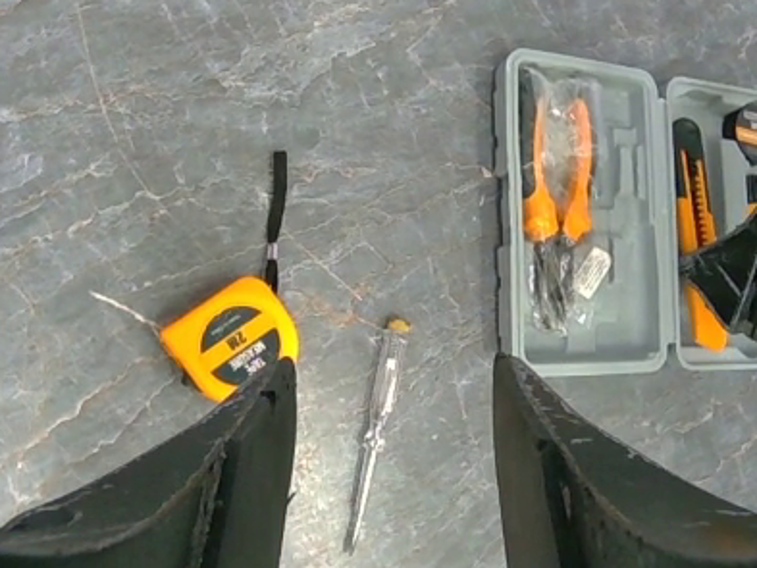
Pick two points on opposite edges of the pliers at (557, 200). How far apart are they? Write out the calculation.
Real size: about 13.9 cm
Edge pixels: (557, 104), (557, 328)
Size in the image = 328 - 104 = 224 px
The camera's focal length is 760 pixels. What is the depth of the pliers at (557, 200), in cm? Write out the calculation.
Depth = focal length * real size / size in the image = 760 * 13.9 / 224 = 47.2 cm
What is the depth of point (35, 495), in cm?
35.6
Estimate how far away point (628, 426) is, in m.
0.510
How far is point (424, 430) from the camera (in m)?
0.444
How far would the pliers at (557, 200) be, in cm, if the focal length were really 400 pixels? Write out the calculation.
Depth = focal length * real size / size in the image = 400 * 13.9 / 224 = 24.8 cm
